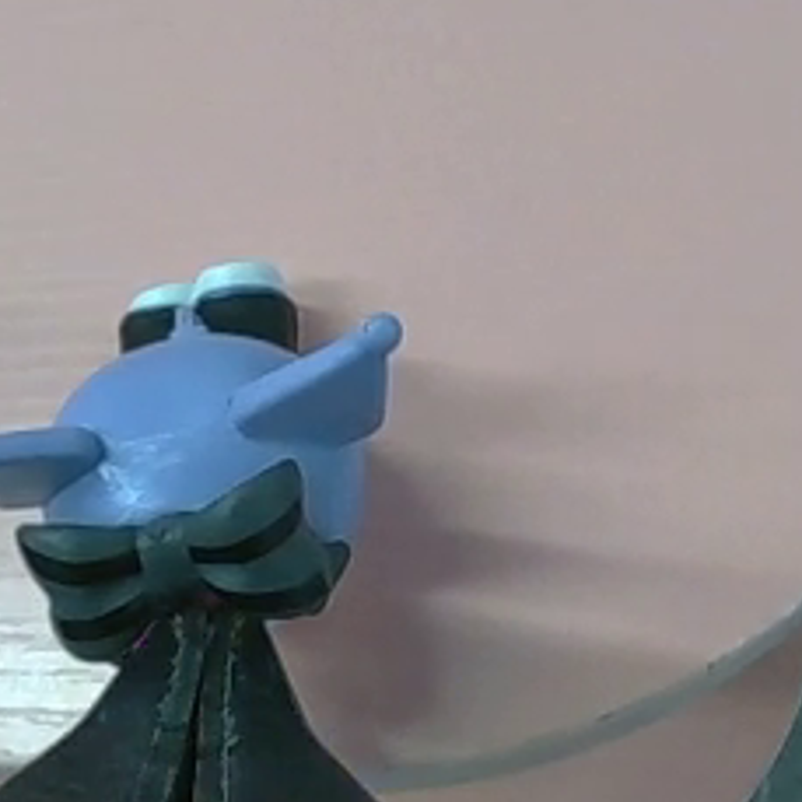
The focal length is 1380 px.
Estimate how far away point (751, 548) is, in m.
0.160
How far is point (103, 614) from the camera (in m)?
0.135
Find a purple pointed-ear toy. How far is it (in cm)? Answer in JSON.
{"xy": [197, 478], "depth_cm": 13.4}
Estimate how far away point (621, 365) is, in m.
0.172
